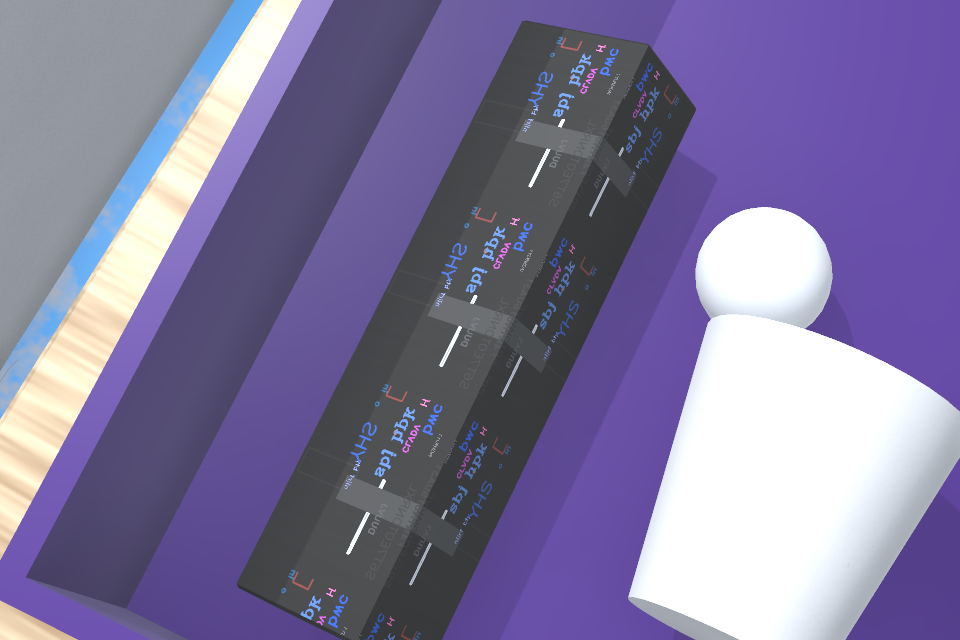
**Is the box at (472, 339) nearer than 70 cm to the camera or not? Reply YES or NO.**
YES

**How far off is the cup at (789, 485) from whoever took this picture? Tell me briefly.**
Depth: 45.9 cm.

**Depth check: which is nearer the camera, the ball at (764, 268) or pixel (18, 142)? Tell me briefly.**
It's the ball at (764, 268).

